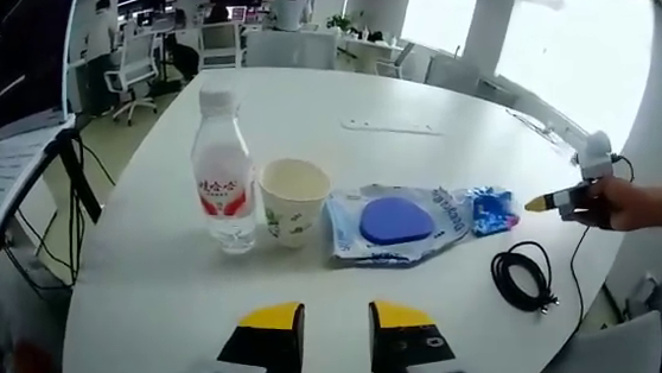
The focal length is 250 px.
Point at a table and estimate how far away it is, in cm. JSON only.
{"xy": [306, 291], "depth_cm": 24.0}
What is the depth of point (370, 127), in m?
0.58
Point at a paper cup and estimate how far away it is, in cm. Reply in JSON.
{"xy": [292, 201], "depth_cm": 22.7}
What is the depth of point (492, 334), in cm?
21.6
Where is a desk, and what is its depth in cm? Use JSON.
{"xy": [342, 303], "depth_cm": 23.6}
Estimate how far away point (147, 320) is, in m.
0.17
